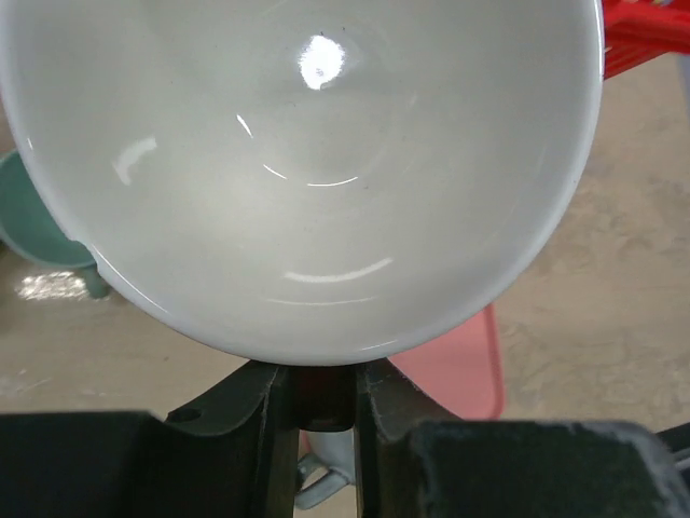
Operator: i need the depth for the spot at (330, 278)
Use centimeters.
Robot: 11.7
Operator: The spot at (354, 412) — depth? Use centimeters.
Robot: 11.0
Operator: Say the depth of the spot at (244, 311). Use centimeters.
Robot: 10.2
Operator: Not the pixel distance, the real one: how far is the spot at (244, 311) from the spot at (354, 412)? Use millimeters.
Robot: 39
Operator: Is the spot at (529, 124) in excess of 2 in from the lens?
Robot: Yes.
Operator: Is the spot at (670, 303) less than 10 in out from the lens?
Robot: No.
